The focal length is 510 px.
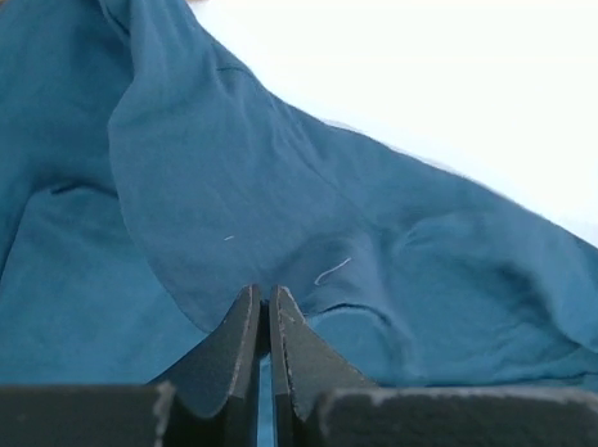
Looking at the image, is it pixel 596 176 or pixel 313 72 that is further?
pixel 596 176

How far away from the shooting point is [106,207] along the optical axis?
0.286 metres

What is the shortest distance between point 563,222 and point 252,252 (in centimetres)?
31.4

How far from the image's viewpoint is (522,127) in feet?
1.407

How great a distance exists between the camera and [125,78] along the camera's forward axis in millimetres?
282

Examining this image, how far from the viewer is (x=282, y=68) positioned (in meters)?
0.334

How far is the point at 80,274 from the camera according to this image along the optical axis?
28.0 cm

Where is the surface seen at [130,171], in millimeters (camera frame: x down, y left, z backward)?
(-25, 80, -236)

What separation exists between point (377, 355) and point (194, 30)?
0.785 ft

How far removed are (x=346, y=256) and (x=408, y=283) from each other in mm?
68

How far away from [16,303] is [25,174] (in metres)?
0.071

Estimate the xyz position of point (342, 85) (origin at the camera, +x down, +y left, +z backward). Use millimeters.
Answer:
(-96, -30, -354)

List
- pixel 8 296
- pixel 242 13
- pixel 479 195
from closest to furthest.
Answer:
pixel 8 296 < pixel 242 13 < pixel 479 195

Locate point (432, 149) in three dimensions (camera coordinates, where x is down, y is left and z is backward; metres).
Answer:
(-0.056, -0.101, -0.390)

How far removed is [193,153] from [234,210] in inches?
1.47

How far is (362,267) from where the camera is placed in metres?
0.326

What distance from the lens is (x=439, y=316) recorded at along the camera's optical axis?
37.6 centimetres

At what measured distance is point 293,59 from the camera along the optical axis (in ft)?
1.108

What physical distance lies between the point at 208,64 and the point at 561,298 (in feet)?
1.094

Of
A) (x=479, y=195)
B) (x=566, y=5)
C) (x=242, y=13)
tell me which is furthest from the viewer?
(x=566, y=5)

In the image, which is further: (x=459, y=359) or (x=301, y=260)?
(x=459, y=359)

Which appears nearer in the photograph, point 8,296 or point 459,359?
point 8,296

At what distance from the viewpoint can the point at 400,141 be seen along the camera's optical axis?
1.236ft
